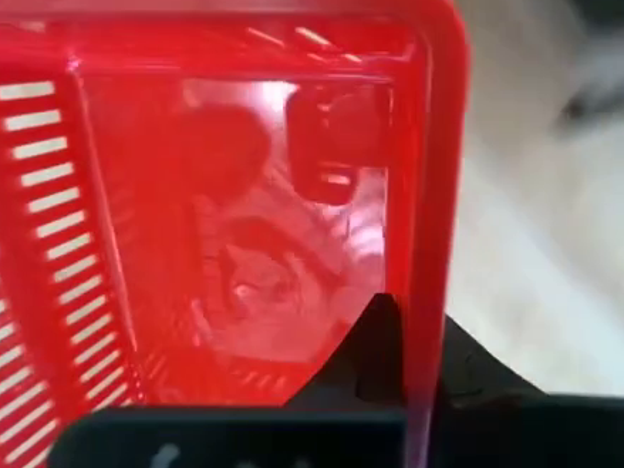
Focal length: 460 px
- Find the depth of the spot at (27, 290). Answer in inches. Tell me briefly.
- 6.9 inches, roughly.
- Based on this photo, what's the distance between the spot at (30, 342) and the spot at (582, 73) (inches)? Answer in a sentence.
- The distance is about 11.2 inches.
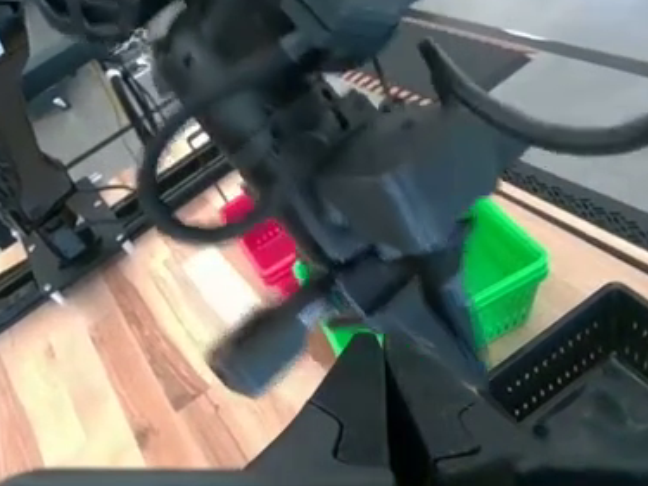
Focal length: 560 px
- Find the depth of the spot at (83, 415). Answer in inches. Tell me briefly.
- 21.9 inches, roughly.
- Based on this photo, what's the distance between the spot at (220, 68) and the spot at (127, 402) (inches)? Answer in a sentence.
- The distance is about 17.2 inches.
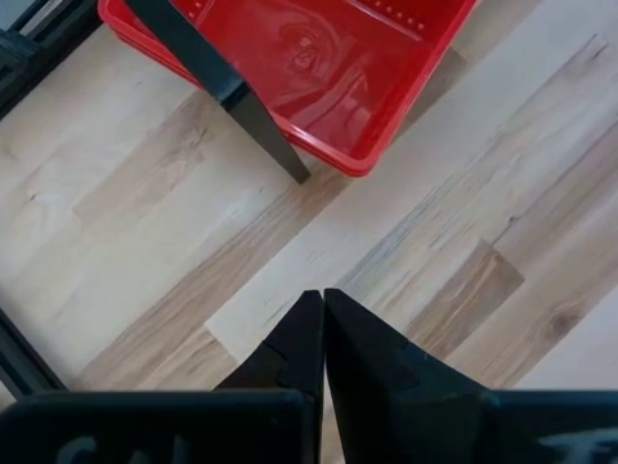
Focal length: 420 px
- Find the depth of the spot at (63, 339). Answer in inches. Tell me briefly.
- 11.6 inches, roughly.
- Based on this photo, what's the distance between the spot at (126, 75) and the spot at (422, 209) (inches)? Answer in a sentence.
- The distance is about 9.6 inches.
